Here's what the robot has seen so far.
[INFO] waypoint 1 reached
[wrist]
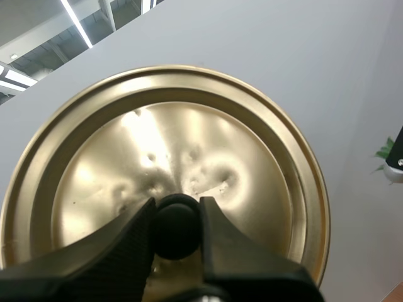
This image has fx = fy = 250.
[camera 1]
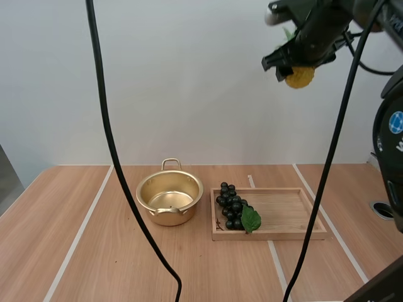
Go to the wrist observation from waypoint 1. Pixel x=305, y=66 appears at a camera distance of 45.0 centimetres.
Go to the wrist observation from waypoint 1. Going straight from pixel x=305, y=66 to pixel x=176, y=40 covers 24.0 centimetres.
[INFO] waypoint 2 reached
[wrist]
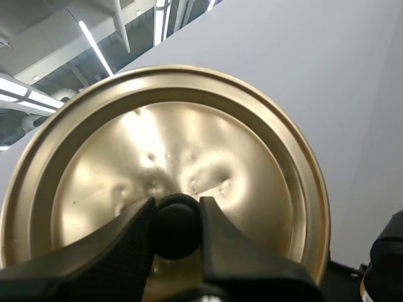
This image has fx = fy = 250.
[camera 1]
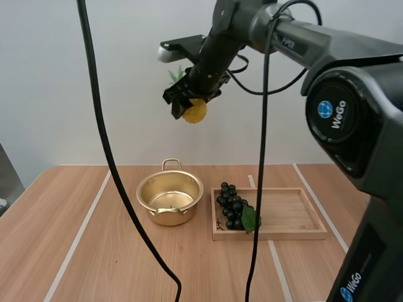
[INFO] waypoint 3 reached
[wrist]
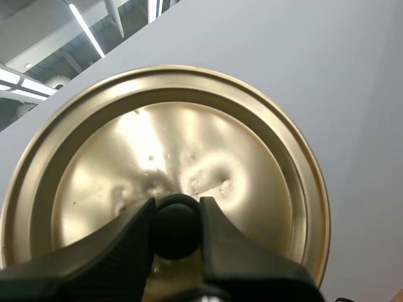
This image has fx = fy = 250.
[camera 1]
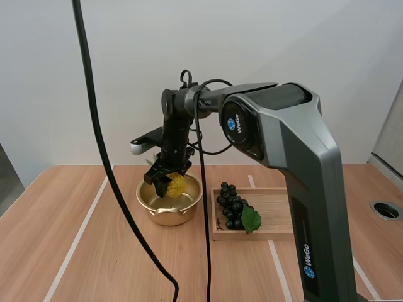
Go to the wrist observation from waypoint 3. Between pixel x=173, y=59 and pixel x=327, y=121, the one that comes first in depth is pixel x=173, y=59.
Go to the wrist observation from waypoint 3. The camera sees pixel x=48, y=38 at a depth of 169.4 centimetres.
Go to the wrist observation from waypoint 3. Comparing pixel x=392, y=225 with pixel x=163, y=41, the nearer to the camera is pixel x=163, y=41.
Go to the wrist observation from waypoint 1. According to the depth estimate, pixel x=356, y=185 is 51.7 centimetres from the camera.
